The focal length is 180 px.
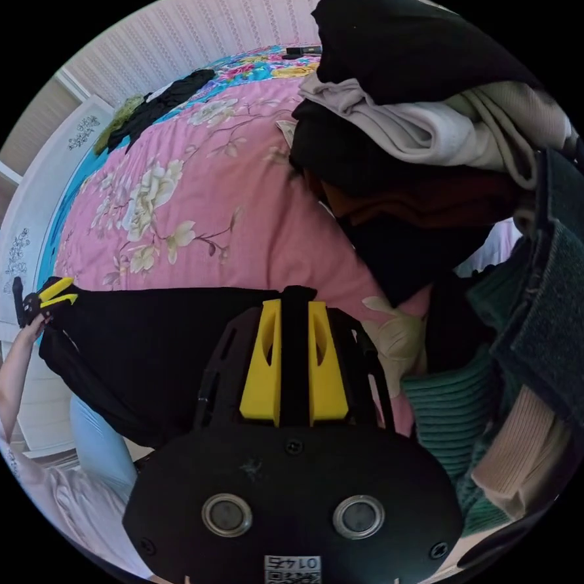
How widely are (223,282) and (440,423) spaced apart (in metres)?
0.253

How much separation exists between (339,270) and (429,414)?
0.533 feet

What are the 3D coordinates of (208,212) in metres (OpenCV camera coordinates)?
(-0.107, -0.103, 0.213)

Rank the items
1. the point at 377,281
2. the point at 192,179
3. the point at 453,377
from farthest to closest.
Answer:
the point at 192,179 > the point at 377,281 > the point at 453,377

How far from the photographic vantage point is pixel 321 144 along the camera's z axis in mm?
130

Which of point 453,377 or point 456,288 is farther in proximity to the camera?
point 456,288

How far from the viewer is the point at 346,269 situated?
0.578 feet

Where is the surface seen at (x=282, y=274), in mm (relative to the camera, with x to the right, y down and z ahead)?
(-9, -17, 182)

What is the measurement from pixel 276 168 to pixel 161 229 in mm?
189

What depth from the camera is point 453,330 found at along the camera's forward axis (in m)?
0.115

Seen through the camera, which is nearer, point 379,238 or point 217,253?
point 379,238

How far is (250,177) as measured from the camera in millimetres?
216

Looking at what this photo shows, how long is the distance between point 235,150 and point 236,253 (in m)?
0.187

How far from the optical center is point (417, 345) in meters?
0.150

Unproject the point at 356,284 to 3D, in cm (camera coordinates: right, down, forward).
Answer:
(6.2, -0.7, 17.3)

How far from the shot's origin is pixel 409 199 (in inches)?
4.15

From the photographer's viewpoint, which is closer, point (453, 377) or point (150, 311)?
point (453, 377)

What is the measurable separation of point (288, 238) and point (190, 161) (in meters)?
0.258

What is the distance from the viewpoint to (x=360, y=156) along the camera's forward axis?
10.1 centimetres

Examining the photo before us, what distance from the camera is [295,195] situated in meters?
0.208

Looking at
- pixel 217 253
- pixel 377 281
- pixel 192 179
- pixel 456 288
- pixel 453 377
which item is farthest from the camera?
pixel 192 179

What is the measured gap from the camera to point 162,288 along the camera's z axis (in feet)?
0.664

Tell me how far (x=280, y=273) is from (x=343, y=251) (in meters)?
0.068
